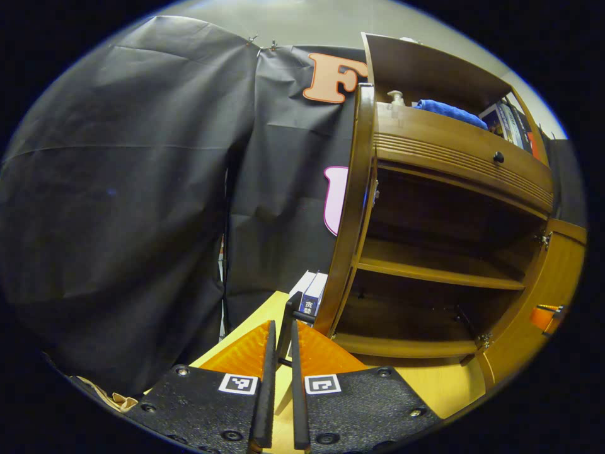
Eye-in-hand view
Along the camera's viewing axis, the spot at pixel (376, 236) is 63.3 cm out.
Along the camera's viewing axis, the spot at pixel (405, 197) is 57.5 cm out.
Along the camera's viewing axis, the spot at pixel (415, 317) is 55.5 cm out.
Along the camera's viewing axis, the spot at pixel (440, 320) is 53.3 cm out.
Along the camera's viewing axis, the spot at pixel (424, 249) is 54.8 cm out.
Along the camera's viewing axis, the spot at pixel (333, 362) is 7.9 cm out.
